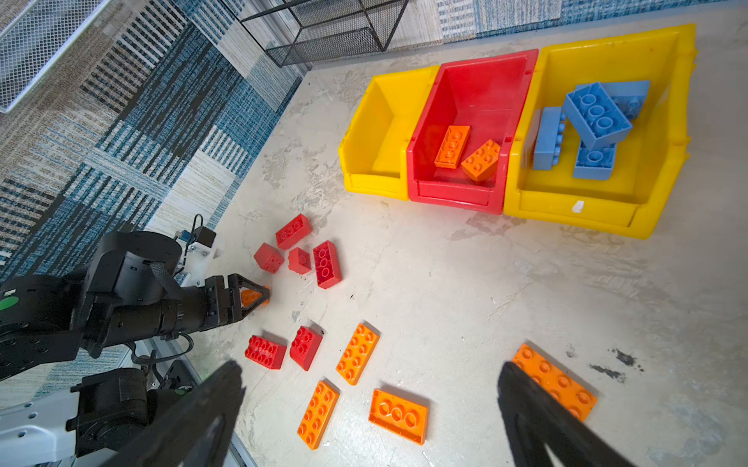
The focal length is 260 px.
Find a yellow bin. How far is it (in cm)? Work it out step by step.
Position in the image: (619, 206)
Edges: (586, 227), (619, 36)
Span in pixels = √((619 − 586)² + (227 − 36)²) = 194 px
Real span ≈ 18.1 cm
Distance from the camera = focal length × real span ÷ span in pixels = 260 × 18.1 ÷ 194 = 24.3 cm
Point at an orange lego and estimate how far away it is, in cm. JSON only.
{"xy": [567, 391], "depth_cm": 23.1}
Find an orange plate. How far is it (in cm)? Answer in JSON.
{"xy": [318, 414], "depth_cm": 32.8}
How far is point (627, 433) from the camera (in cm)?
21.2
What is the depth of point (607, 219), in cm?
24.4
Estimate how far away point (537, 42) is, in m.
0.405
